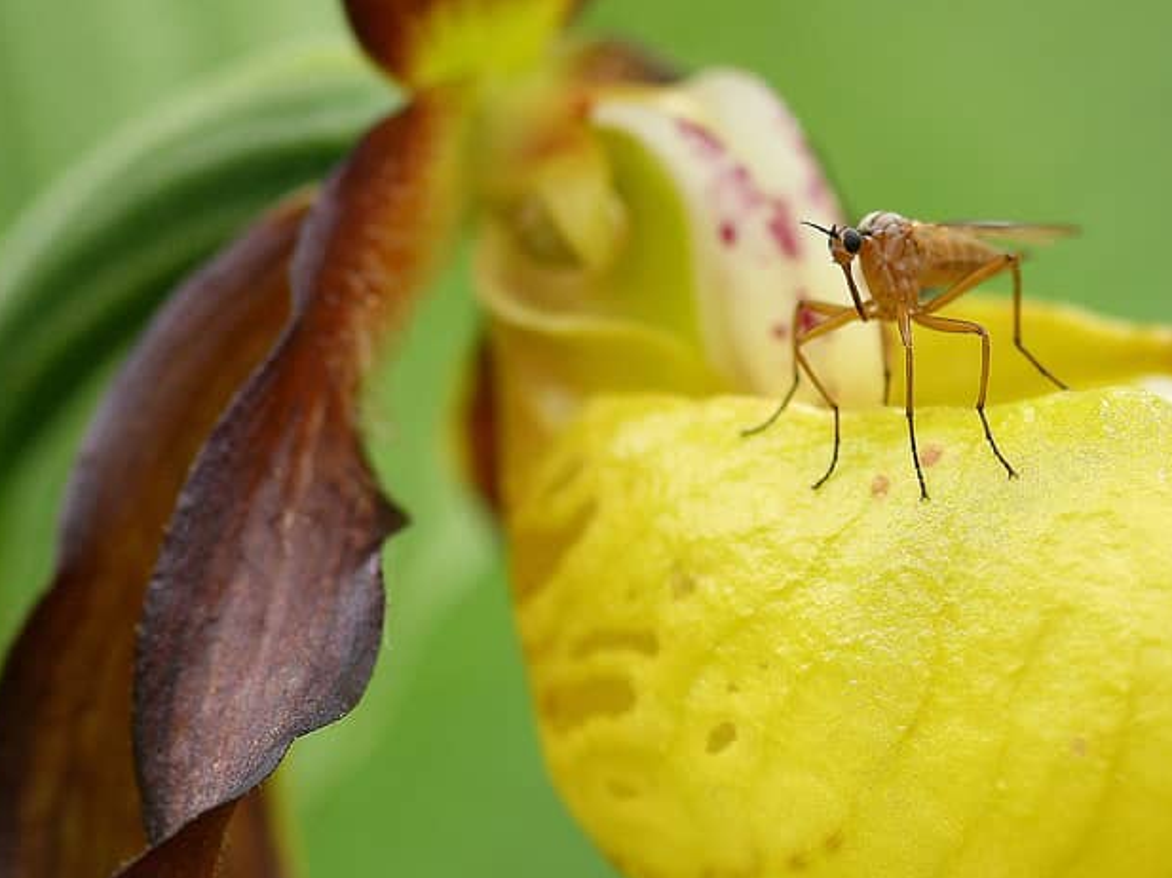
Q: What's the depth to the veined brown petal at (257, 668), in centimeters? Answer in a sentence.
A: The veined brown petal at (257, 668) lies at roughly 9.4 centimeters from the camera.
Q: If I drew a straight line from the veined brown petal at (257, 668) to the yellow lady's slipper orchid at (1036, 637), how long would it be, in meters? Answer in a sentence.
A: The estimated distance from the yellow lady's slipper orchid at (1036, 637) to the veined brown petal at (257, 668) is 0.022 meters.
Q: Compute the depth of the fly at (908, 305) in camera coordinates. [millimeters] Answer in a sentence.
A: The fly at (908, 305) sits 101 millimeters from the camera.
